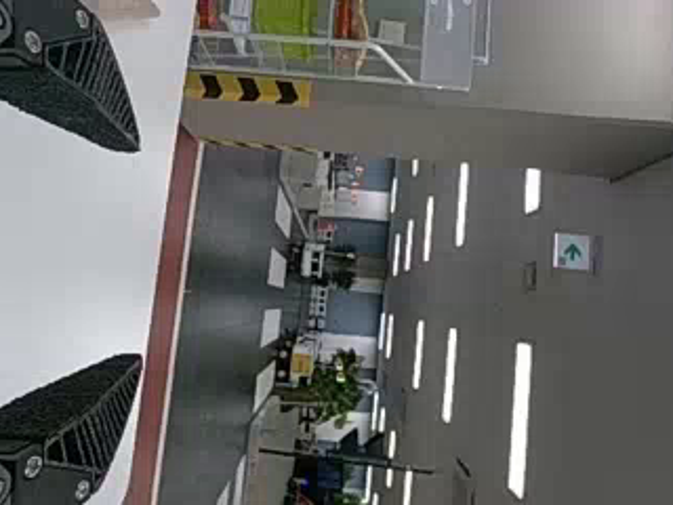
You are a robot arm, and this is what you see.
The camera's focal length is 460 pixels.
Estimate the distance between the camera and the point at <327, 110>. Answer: 2.35 m
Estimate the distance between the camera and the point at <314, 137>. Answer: 2.74 m
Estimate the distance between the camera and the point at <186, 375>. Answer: 3.26 m
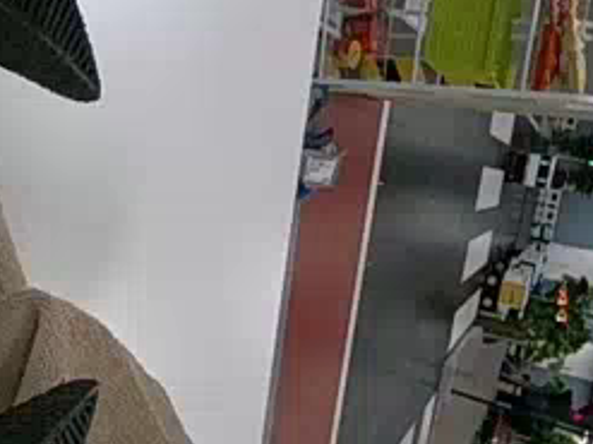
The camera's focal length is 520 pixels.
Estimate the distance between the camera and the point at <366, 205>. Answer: 3.07 m
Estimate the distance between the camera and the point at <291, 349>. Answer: 2.85 m
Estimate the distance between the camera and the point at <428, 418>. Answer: 6.06 m
